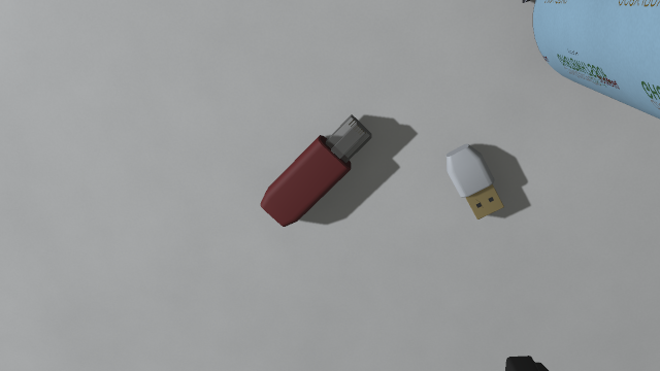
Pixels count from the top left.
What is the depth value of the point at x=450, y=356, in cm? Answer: 26.3
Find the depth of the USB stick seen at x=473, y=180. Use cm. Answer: 22.7
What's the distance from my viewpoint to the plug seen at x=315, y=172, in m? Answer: 0.228
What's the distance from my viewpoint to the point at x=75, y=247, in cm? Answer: 26.2
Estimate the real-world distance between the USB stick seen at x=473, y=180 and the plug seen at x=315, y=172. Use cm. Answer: 6.4
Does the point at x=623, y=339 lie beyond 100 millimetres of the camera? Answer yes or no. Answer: yes
